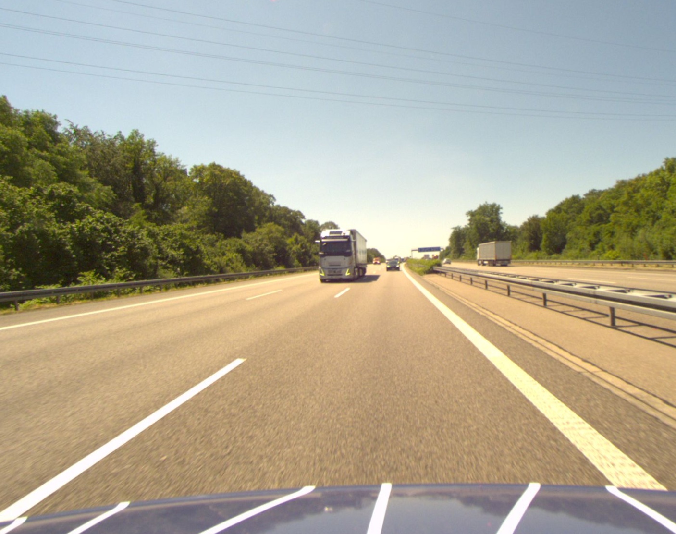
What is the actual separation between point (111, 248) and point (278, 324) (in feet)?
69.5

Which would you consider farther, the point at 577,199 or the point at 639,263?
the point at 577,199

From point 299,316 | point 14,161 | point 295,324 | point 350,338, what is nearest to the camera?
point 350,338

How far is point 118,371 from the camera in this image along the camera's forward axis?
7387 millimetres

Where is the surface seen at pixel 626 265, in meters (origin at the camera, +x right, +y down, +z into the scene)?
(28.30, -0.13, 39.77)

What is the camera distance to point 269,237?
61.2m

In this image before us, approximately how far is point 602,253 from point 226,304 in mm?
48012

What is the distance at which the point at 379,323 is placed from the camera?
11.4 m

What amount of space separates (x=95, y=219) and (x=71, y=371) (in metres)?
23.4

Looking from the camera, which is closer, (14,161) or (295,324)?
(295,324)

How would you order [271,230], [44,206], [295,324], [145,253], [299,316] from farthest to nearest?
[271,230]
[145,253]
[44,206]
[299,316]
[295,324]

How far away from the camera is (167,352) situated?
8767mm

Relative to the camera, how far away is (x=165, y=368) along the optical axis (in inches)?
293

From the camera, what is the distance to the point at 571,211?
72.4 m

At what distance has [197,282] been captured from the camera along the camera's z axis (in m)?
35.9

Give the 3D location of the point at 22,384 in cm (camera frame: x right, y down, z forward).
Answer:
(-448, 170, 688)

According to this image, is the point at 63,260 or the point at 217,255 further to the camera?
the point at 217,255

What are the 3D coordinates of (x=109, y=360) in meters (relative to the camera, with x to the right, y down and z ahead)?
(-3.95, 1.65, 8.22)

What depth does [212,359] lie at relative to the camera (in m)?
7.90

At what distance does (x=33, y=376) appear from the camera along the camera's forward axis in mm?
7377

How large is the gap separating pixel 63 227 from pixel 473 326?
2517 cm

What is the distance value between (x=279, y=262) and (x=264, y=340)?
5993cm

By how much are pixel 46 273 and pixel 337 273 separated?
16444mm
